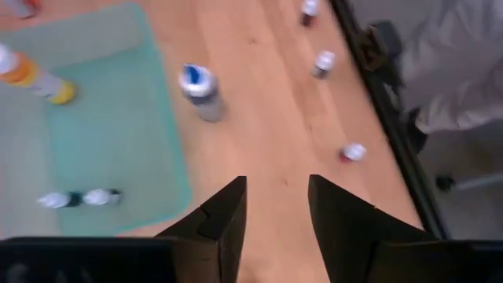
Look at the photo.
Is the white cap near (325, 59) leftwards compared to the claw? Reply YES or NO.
NO
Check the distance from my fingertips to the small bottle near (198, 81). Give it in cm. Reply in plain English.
roughly 16.7 centimeters
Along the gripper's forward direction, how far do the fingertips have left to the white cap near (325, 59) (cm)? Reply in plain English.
23.3 centimeters in the pointing direction.
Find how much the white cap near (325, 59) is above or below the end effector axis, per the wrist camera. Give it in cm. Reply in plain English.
Go 4.7 centimeters up.
